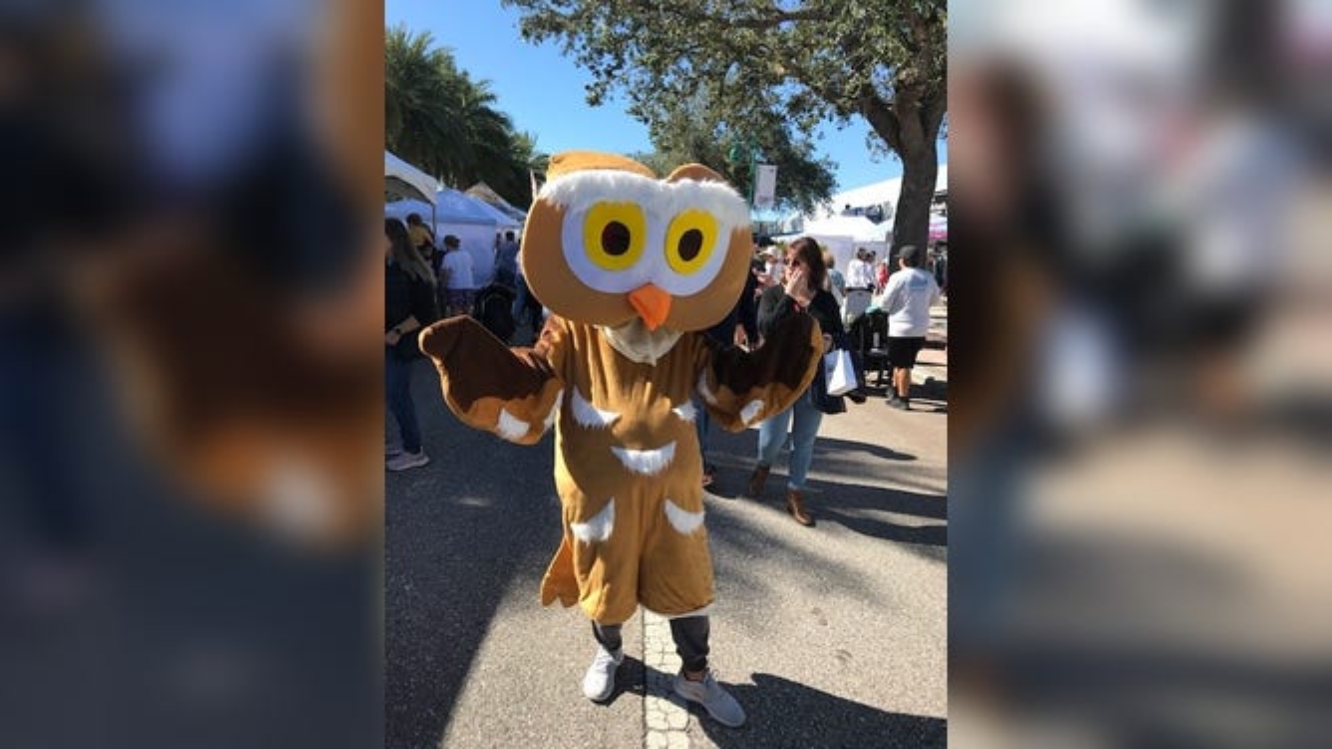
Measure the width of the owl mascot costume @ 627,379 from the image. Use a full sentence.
The breadth of the owl mascot costume @ 627,379 is about 1.32 m.
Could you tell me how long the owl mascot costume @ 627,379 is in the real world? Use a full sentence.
Measured along its longest side, the owl mascot costume @ 627,379 is about 1.90 m.
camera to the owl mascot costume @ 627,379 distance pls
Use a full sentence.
The owl mascot costume @ 627,379 appears at a camera distance of 3.31 m.
